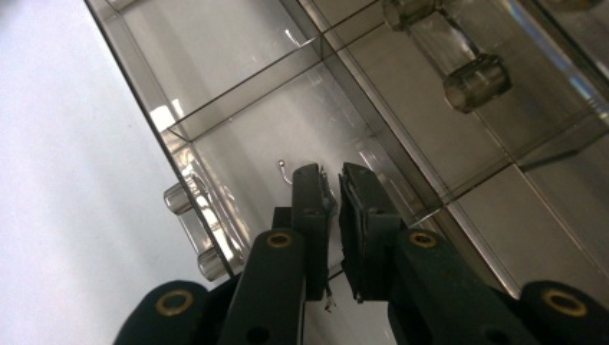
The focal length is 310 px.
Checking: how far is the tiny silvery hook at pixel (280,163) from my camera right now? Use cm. around 12.0 centimeters
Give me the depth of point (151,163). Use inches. around 4.9 inches
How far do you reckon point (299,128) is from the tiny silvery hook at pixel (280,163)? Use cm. around 1.6 centimeters
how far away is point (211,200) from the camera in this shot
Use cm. around 12.0 centimeters
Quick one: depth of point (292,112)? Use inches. around 4.9 inches
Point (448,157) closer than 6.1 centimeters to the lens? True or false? false
